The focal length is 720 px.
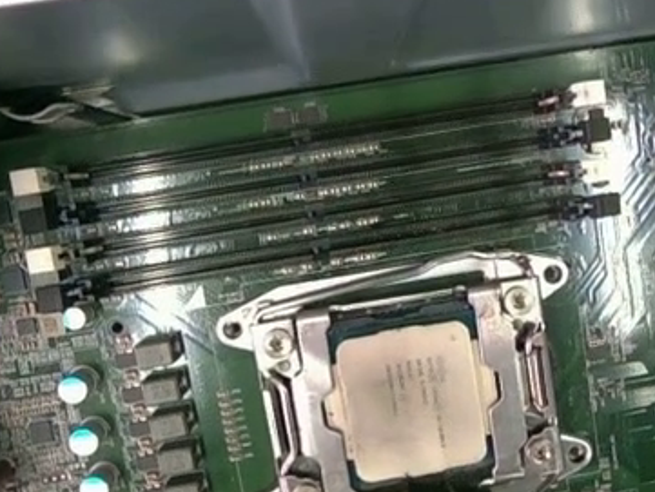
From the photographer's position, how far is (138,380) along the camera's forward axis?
0.21 m

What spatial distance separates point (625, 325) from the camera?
21.0cm

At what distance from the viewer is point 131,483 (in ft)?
0.71

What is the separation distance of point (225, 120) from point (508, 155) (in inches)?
3.18

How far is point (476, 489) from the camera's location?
6.04 inches

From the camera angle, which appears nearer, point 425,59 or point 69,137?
point 425,59

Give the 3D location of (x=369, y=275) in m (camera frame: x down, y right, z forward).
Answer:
(0.008, 0.012, 0.208)

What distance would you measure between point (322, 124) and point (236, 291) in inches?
2.11

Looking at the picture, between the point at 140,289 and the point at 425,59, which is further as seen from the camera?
the point at 140,289

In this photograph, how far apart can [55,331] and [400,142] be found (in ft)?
0.36

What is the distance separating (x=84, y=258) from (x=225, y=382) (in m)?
0.05

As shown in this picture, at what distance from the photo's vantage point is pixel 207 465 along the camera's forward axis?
0.22 metres

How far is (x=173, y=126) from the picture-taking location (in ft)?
0.68

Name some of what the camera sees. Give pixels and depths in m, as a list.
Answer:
- single metal-framed socket (282, 376): 0.210 m

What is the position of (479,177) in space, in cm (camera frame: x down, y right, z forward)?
(-2.0, 4.4, 20.4)

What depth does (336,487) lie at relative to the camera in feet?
0.69

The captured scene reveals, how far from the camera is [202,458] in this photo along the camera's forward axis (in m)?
0.22
